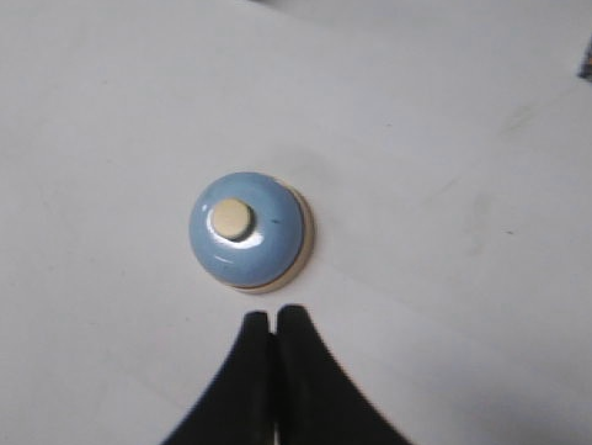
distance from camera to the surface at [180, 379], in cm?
That's 31.9 centimetres.
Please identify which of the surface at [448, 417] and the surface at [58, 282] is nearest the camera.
I'd say the surface at [448, 417].
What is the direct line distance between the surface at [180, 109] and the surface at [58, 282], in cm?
Around 12.1 centimetres.
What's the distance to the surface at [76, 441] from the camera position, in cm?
Around 32.4 centimetres.
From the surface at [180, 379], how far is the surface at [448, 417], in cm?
That's roughly 13.4 centimetres.
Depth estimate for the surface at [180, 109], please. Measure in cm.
The surface at [180, 109] sits about 35.0 centimetres away.
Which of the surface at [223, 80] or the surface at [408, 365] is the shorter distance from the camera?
That would be the surface at [408, 365].
